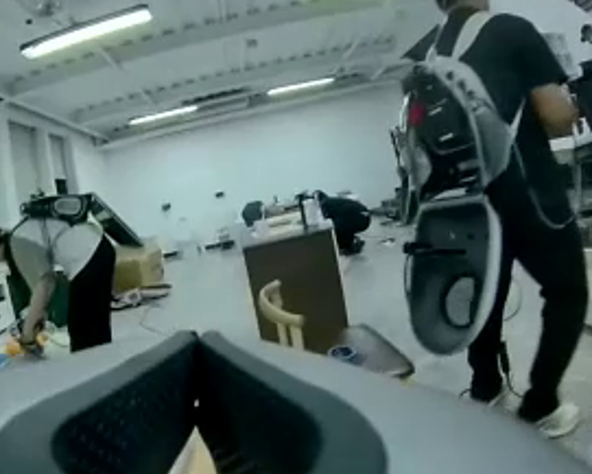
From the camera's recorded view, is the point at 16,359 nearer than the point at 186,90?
Yes

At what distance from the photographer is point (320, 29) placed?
13.039 feet

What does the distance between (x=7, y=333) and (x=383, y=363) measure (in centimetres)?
287.3

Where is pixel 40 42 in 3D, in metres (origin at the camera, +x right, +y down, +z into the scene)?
(-1.997, -1.529, 1.807)

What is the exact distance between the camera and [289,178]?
208.76 inches

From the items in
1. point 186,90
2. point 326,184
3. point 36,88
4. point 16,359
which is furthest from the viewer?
point 326,184

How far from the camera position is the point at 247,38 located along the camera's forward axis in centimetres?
364.2

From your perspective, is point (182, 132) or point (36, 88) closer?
point (36, 88)

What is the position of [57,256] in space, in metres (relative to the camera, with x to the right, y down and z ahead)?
(-1.193, 0.149, 1.416)

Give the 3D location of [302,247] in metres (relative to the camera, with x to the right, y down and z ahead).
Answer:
(0.035, 0.057, 1.727)

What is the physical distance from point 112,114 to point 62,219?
3.625m

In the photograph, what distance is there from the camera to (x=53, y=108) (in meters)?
3.739

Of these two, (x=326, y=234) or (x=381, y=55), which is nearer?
(x=326, y=234)

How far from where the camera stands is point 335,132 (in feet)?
17.597

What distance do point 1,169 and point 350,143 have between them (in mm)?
5138

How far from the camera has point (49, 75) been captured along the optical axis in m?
2.747

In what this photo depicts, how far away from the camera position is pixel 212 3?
2668 mm

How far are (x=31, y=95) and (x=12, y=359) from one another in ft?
10.999

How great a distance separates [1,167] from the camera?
2784mm

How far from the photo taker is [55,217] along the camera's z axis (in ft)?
4.644

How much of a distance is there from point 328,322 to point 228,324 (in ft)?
3.884

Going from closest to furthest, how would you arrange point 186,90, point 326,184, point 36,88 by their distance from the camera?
point 36,88
point 186,90
point 326,184

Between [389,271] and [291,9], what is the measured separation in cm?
295.2
